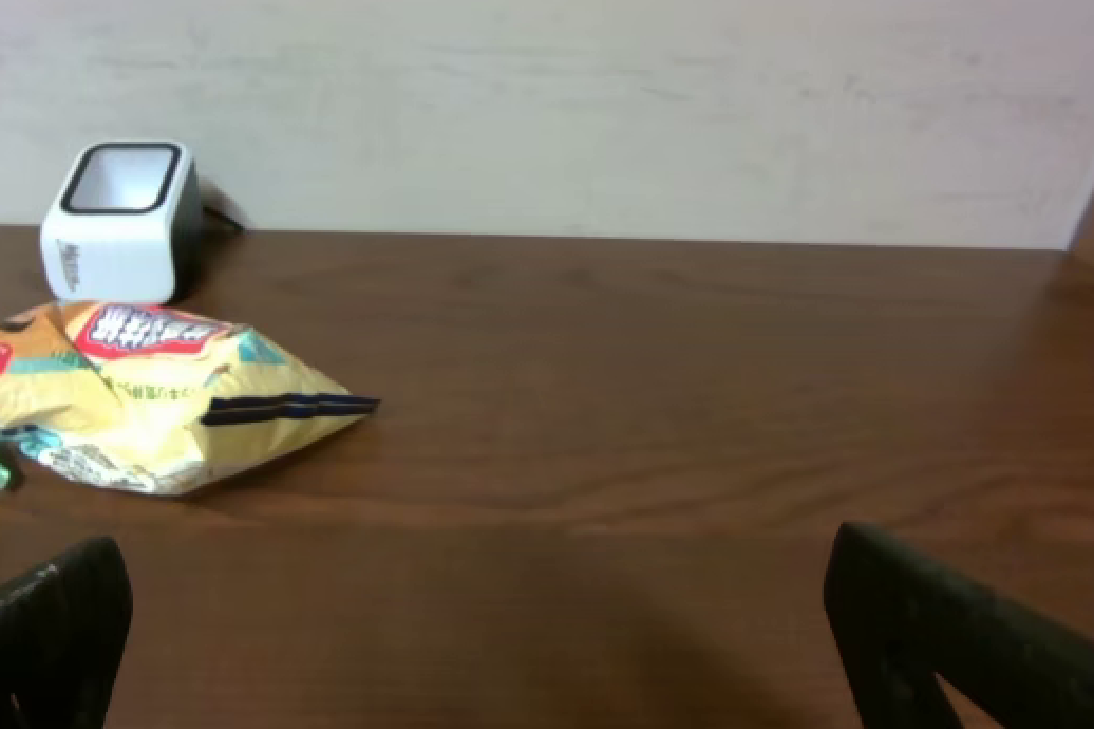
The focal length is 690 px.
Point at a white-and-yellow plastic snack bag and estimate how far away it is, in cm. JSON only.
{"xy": [148, 398], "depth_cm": 32.6}
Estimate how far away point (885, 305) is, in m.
0.517
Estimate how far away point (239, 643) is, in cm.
26.9
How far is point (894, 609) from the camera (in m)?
0.081
